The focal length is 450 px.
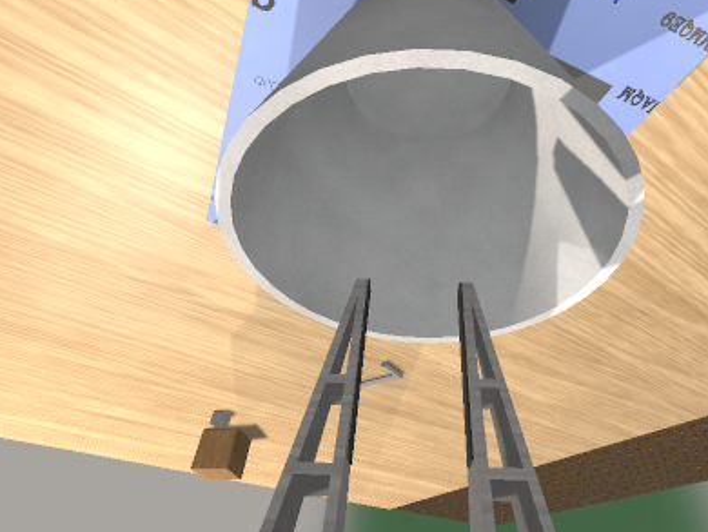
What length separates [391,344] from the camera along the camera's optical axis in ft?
1.049

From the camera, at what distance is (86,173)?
219 mm

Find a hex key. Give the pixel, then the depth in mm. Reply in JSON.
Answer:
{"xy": [383, 378], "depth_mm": 359}

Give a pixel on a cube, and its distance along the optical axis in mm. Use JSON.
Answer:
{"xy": [222, 454], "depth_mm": 467}

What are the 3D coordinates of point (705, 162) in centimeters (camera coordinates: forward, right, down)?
(16.7, 15.1, -4.4)

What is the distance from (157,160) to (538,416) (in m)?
0.367

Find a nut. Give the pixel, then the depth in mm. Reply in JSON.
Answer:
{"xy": [220, 418], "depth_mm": 440}

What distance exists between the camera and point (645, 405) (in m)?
0.367

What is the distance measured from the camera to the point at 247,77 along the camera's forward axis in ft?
0.513

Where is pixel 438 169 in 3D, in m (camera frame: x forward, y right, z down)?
(0.156, 0.031, -0.035)

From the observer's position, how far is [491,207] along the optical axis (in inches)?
5.44

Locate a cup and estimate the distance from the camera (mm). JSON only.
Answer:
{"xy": [429, 169], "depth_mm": 157}

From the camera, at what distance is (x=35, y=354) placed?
1.248ft

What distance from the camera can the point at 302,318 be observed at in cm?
30.3

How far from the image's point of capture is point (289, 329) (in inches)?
12.45
